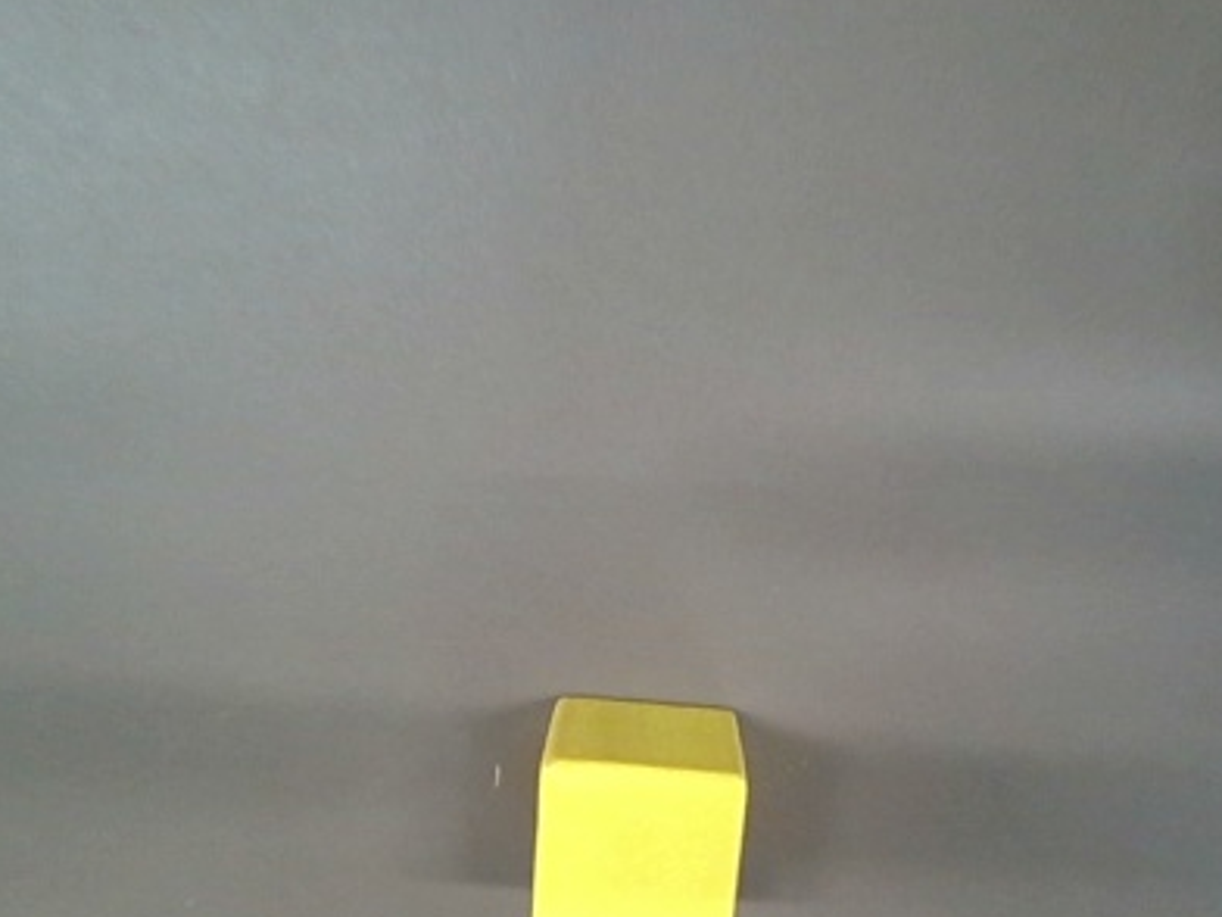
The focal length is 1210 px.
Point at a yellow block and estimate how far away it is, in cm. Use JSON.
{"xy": [637, 781], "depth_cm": 28.5}
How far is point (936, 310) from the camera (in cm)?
30.3
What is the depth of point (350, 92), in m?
0.286
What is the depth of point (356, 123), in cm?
28.8
